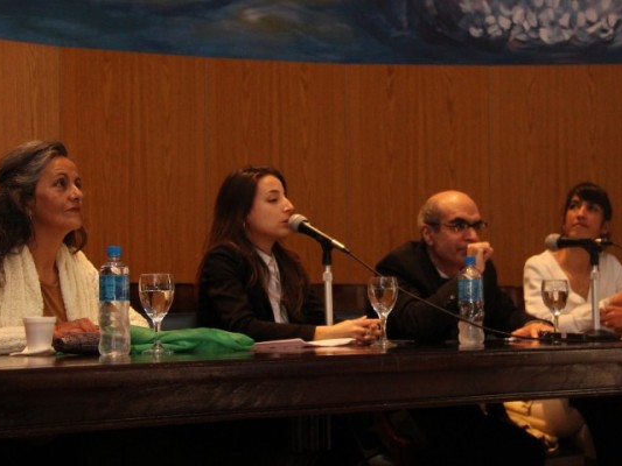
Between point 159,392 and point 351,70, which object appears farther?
point 351,70

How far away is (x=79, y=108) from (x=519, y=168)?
7.14 feet

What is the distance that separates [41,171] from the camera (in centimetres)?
340

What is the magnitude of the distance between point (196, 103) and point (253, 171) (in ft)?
5.68

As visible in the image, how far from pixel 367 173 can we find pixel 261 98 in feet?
2.07

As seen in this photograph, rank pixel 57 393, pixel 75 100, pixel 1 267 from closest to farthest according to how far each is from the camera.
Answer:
pixel 57 393 → pixel 1 267 → pixel 75 100

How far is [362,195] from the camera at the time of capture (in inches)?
228

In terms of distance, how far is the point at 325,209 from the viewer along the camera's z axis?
575 cm

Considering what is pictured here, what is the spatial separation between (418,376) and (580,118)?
3.88 metres

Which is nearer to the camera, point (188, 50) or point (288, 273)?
point (288, 273)

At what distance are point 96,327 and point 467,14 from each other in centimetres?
385

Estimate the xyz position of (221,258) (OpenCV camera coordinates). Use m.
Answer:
(-0.27, 0.08, 3.62)

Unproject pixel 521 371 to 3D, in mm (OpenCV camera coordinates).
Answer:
(440, 289, 2483)

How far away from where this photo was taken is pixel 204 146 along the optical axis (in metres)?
5.58

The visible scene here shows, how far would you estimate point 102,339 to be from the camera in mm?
2421

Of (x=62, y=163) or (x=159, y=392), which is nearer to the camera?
(x=159, y=392)

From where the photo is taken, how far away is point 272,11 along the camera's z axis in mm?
6001

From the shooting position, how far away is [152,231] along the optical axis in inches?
215

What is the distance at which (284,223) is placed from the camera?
381cm

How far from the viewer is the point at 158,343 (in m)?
2.57

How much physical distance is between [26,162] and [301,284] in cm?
96

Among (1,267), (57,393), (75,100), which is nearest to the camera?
(57,393)

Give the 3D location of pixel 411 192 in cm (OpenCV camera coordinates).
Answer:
(49, -20, 585)
